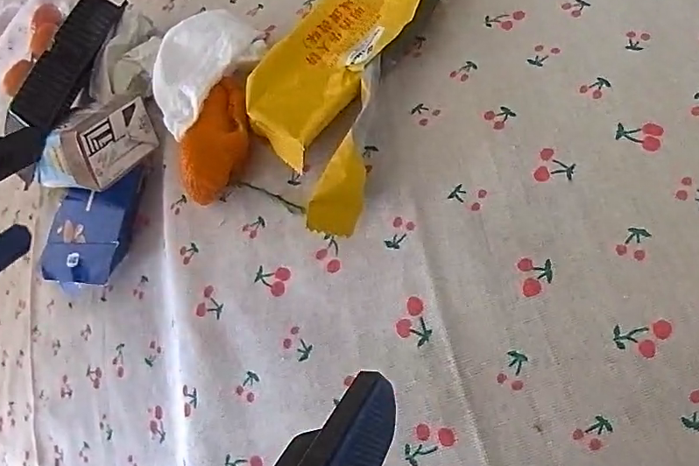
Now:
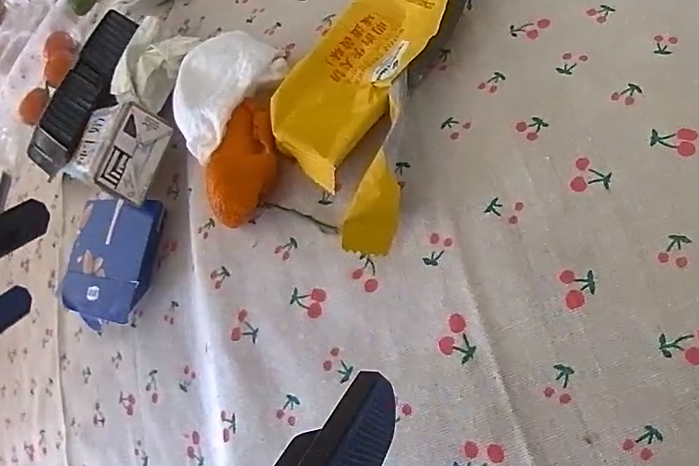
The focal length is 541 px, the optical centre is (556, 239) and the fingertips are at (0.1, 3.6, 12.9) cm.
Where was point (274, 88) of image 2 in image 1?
[251, 68]
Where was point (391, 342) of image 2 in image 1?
[351, 323]
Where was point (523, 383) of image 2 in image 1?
[476, 368]
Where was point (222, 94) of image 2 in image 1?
[202, 71]
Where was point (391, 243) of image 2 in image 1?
[355, 224]
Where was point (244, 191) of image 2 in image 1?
[216, 168]
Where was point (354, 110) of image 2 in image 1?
[326, 93]
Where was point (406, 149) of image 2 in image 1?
[375, 133]
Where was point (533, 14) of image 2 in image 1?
[509, 6]
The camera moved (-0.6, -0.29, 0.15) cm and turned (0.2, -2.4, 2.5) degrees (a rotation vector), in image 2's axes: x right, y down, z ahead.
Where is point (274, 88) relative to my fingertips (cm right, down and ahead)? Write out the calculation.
Same point in image 1: (251, 68)
Lens distortion: too large to triangulate
Depth by eye ≈ 23.1 cm
Right of the camera ≈ -13.8 cm
Down from the camera ≈ -7.4 cm
From the fingertips = (right, down, depth) - fingertips = (-13.8, -7.4, 23.1) - (0.1, 3.6, 12.9) = (-13.9, -11.0, 10.2) cm
Between the fingers? no
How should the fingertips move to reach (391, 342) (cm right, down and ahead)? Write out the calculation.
Same point in image 1: (351, 323)
Lens distortion: too large to triangulate
Depth by eye ≈ 18.2 cm
Right of the camera ≈ -5.8 cm
Down from the camera ≈ 3.7 cm
From the fingertips = (right, down, depth) - fingertips = (-5.8, 3.7, 18.2) - (0.1, 3.6, 12.9) = (-5.9, 0.1, 5.3) cm
Between the fingers? no
